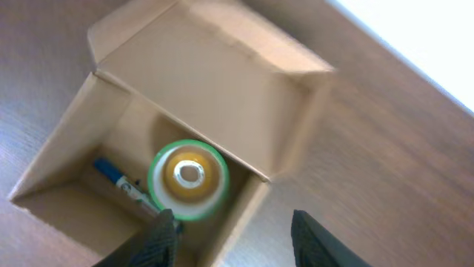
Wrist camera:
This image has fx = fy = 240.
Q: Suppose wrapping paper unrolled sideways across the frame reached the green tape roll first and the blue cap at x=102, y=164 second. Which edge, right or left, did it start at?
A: right
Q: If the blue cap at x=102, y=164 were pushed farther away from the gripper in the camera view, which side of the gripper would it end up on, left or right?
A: left
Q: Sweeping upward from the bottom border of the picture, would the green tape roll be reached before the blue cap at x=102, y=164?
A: yes
